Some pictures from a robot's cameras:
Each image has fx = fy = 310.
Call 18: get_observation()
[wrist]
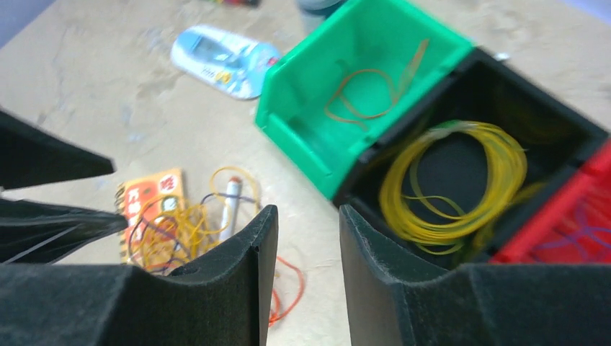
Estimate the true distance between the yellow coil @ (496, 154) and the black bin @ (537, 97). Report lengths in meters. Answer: 0.069 m
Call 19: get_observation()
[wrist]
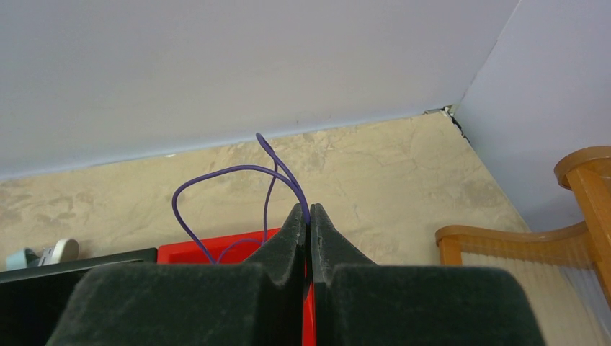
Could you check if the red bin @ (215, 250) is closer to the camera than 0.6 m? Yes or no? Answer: Yes
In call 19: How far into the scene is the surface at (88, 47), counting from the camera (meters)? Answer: 0.287 m
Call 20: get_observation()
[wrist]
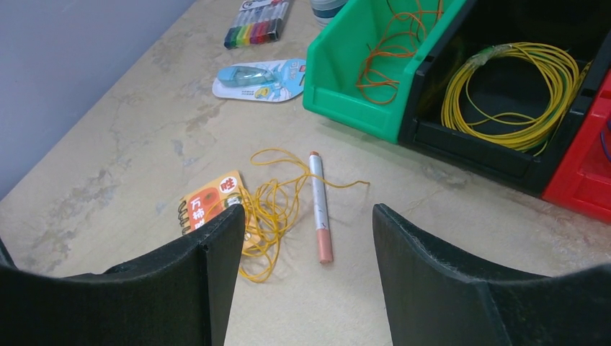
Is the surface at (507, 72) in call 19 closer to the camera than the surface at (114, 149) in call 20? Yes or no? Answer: Yes
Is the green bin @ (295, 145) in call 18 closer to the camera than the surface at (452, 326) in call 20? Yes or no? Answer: No
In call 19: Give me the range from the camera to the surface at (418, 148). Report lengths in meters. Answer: 0.439 m
